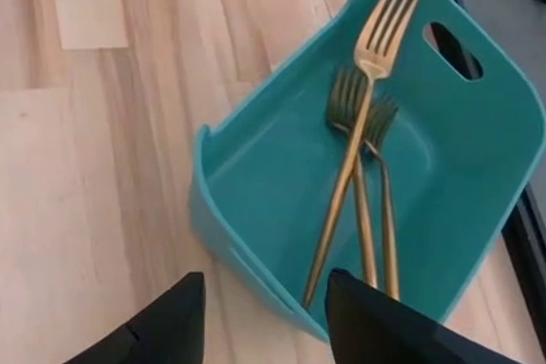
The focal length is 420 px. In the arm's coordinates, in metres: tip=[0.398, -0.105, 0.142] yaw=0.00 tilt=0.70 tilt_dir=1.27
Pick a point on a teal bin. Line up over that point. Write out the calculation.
Teal bin: at (494, 120)
Spot straight below the gripper: (186, 319)
Gap right in the picture ~ 0.184 m
Gap up in the picture ~ 0.123 m
Picture right, in the arm's axes = (cos(yaw), sin(yaw)) = (cos(0.00), sin(0.00)) = (1.000, 0.000)
Picture up, in the arm's axes = (-sin(yaw), cos(yaw)) = (0.000, 1.000)
Move = gap right * picture right + gap up * picture up = 0.184 * (1.000, 0.000) + 0.123 * (0.000, 1.000) = (0.184, 0.123) m
Goal = tip + move = (0.398, -0.105) + (0.184, 0.123) = (0.582, 0.018) m
Distance to move = sqrt(0.184**2 + 0.123**2) = 0.221 m
Lined up before the move (within 0.02 m)? 0.221 >= 0.02, so no
